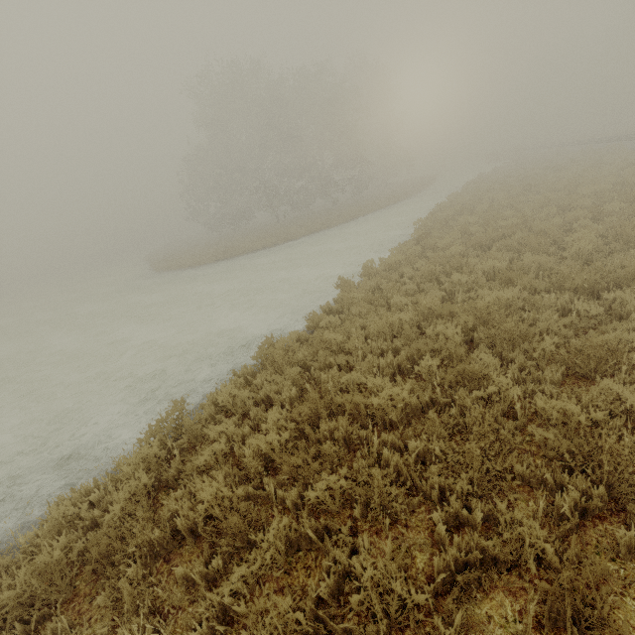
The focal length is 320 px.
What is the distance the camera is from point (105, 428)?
23.1 ft

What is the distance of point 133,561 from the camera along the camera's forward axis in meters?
3.48

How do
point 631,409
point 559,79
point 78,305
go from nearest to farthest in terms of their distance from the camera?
point 631,409 → point 78,305 → point 559,79

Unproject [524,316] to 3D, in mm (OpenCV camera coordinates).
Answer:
(3907, -28, 5996)

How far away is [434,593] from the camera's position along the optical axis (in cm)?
274

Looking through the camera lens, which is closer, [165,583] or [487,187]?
[165,583]

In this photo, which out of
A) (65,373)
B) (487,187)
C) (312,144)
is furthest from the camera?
(312,144)

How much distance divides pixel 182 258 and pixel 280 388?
25439mm

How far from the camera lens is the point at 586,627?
2.34 metres

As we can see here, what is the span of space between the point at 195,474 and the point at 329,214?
30272mm

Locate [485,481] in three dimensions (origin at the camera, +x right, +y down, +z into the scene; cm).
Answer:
(173, 169, 327)

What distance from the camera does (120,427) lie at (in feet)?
22.6

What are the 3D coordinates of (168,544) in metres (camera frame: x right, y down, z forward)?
(-1.74, 2.64, 3.70)

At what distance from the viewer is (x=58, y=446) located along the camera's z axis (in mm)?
6875

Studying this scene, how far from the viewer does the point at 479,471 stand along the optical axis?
355 centimetres

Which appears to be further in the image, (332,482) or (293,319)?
(293,319)

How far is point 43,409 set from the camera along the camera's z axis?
8.94 meters

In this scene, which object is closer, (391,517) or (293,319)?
(391,517)

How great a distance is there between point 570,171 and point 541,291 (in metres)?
17.3
